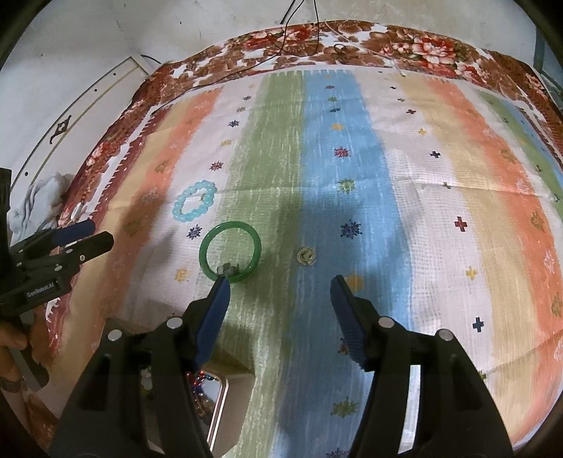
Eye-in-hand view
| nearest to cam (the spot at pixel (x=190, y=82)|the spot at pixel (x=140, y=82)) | The spot at pixel (x=190, y=82). |
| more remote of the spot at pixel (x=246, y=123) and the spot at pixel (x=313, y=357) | The spot at pixel (x=246, y=123). |
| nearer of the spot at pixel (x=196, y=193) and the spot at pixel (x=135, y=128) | The spot at pixel (x=196, y=193). |
